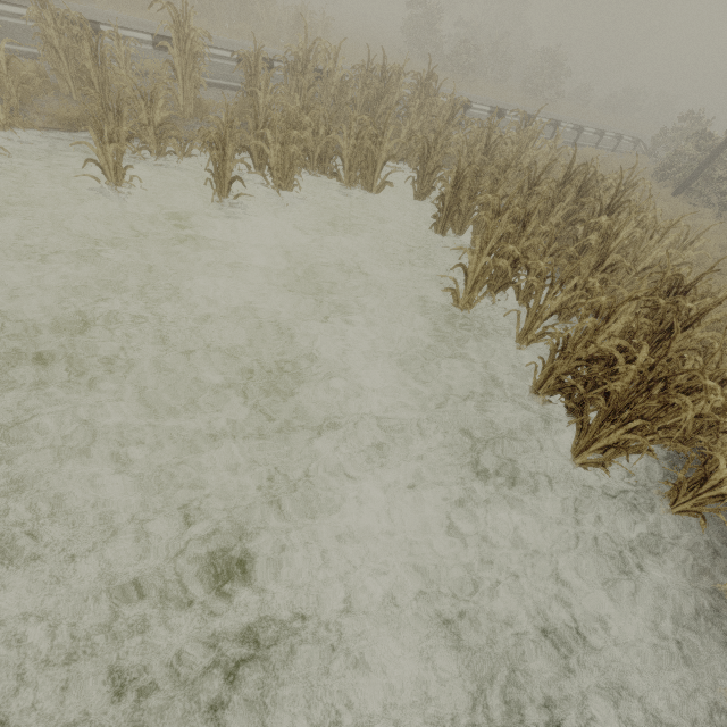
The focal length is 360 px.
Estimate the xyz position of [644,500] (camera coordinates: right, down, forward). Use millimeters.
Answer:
(3203, 1559, 4141)

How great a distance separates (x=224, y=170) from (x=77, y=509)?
5385 millimetres

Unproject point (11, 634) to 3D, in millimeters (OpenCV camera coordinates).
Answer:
(-2443, 1882, 2525)

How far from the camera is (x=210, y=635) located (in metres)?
2.76

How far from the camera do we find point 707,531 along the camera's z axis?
157 inches

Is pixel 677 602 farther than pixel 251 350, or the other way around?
pixel 251 350

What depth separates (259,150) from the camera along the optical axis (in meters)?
7.27

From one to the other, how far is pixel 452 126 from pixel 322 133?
4130mm

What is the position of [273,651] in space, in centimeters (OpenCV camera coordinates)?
(-68, 218, 275)

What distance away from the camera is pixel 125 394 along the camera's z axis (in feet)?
13.0

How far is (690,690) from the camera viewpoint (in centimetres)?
296

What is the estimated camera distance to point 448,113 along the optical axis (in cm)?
935

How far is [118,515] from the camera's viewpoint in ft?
10.4

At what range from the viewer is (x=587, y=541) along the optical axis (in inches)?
146

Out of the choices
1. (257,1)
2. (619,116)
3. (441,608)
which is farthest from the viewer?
(619,116)

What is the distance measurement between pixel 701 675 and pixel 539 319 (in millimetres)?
3858

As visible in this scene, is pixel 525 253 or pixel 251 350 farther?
pixel 525 253

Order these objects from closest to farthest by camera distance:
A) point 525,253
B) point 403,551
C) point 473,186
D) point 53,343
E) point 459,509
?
point 403,551 → point 459,509 → point 53,343 → point 525,253 → point 473,186

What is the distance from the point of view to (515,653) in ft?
9.70

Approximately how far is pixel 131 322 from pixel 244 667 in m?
4.03

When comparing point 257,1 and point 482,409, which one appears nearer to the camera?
point 482,409

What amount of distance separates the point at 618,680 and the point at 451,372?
3.39m

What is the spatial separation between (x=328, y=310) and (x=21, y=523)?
412 centimetres
